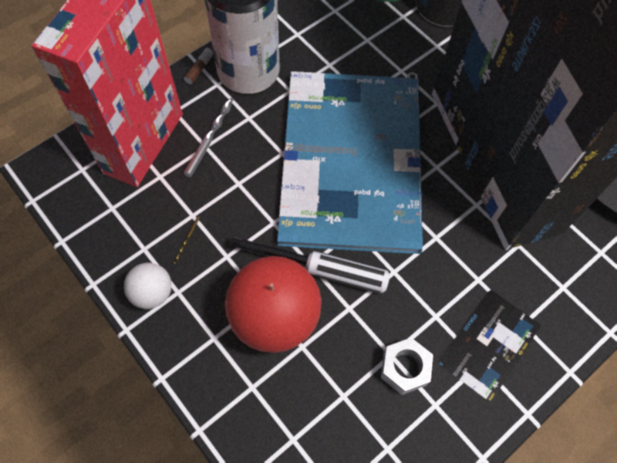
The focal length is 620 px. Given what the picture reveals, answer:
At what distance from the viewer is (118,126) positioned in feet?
1.708

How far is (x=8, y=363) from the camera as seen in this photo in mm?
1180

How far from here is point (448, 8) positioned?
66.2cm

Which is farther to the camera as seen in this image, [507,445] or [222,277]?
[222,277]

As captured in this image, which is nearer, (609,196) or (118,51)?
(118,51)

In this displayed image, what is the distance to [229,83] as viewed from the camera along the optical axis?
0.635 m

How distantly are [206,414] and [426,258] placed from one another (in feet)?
0.787

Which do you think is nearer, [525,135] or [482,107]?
[525,135]

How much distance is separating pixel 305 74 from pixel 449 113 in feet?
0.505

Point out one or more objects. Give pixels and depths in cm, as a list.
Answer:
- ball (147, 285): 51.7 cm
- screwdriver (326, 266): 54.6 cm

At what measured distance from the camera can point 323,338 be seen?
0.540 meters

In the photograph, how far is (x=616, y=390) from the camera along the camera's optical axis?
118.0 centimetres

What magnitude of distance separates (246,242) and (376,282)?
0.123 meters

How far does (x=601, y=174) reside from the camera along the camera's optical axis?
471 mm

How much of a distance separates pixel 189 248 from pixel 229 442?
17.7 centimetres

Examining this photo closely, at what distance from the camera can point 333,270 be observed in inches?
21.42

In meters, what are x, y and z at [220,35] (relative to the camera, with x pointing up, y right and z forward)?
(0.182, -0.081, 0.572)

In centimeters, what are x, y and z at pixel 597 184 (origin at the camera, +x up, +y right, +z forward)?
(3.7, 22.9, 49.0)
